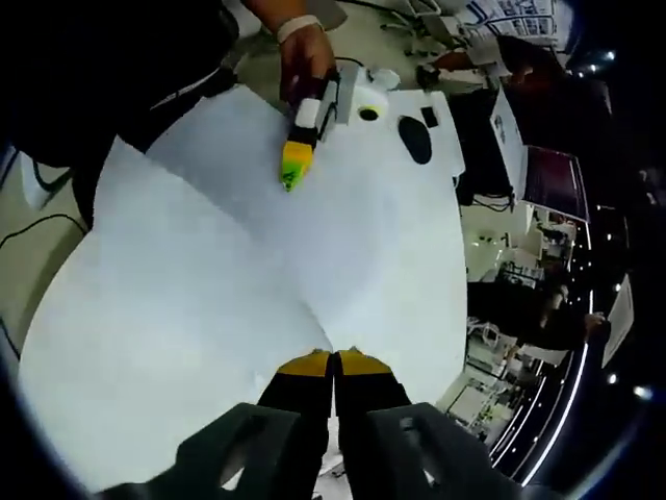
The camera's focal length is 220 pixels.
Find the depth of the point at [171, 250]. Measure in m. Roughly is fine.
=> 0.20
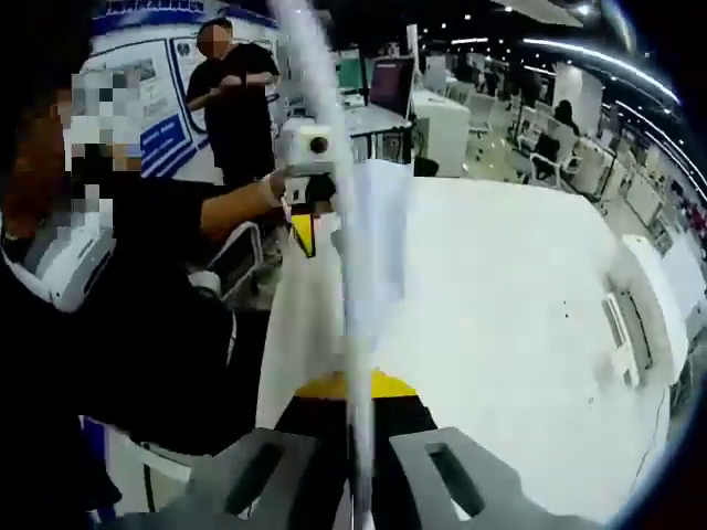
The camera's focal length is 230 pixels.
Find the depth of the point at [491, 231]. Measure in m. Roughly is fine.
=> 0.49
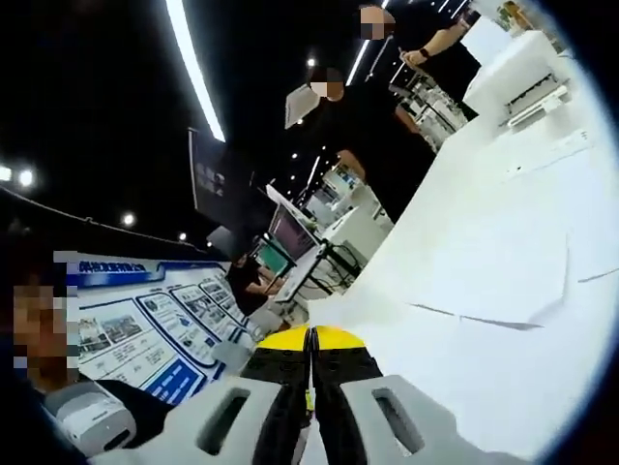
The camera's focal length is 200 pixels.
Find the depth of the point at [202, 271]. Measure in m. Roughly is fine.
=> 4.01
